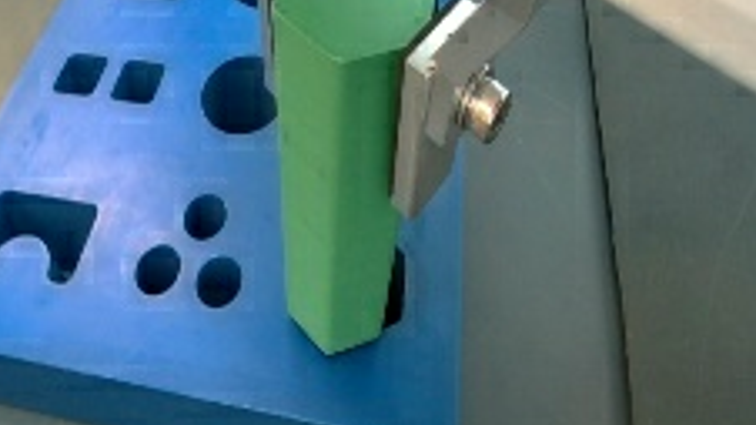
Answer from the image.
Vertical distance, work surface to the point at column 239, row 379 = 4.9 centimeters
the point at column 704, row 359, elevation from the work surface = 3.1 centimeters
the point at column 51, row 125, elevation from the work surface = 4.9 centimeters
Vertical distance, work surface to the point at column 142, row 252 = 4.9 centimeters
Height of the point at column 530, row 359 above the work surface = 0.0 centimeters
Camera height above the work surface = 22.7 centimeters
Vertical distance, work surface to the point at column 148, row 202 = 4.9 centimeters
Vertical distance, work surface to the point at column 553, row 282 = 0.0 centimeters
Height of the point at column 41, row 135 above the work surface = 4.9 centimeters
